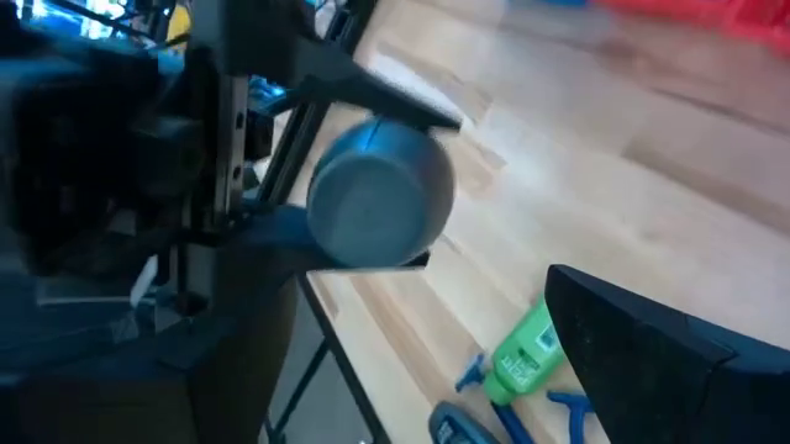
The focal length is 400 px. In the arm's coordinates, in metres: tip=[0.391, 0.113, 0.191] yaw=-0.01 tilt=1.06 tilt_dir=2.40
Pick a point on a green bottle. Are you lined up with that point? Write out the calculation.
Green bottle: pixel (527, 357)
Spot straight below the gripper: (691, 310)
Gap right in the image ≈ -0.089 m
Gap up in the image ≈ -0.029 m
Image right, in the arm's axes = (cos(yaw), sin(yaw)) = (cos(-0.01), sin(-0.01)) = (1.000, -0.010)
Image up, in the arm's axes = (-sin(yaw), cos(yaw)) = (0.010, 1.000)
Move = gap right * image right + gap up * image up = -0.089 * (1.000, -0.010) + (-0.029) * (0.010, 1.000) = (-0.089, -0.028) m
New position = tip + move = (0.391, 0.113) + (-0.089, -0.028) = (0.302, 0.085) m
Length of the move = sqrt((-0.089)^2 + (-0.028)^2) = 0.093 m
Lined up (within 0.02 m)? 0.093 >= 0.02, so no
